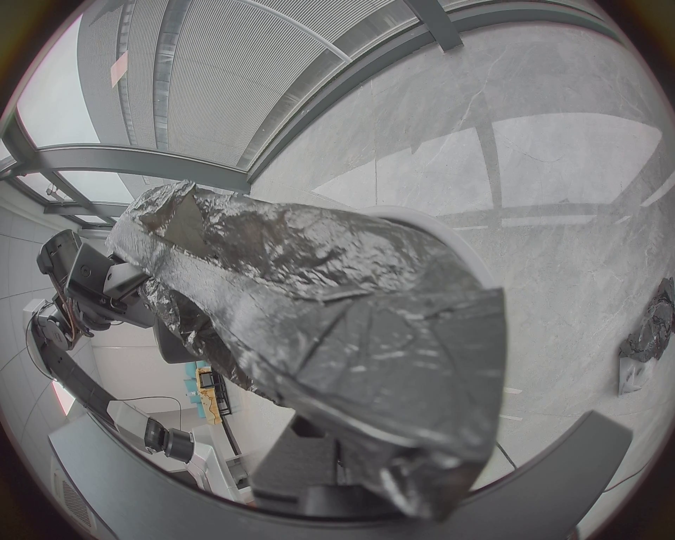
[request] Determine whether point (430,204) or point (262,188) is closer to the camera.
[reply] point (430,204)
[request] is point (486,249) closer than 50 cm to the camera
[reply] yep
[request] From the camera's point of view, which is nearer: point (349,204) or point (219,139)?
[reply] point (349,204)
[request] How far is point (480,243) located from point (430,204)?
[reply] about 12.7 cm
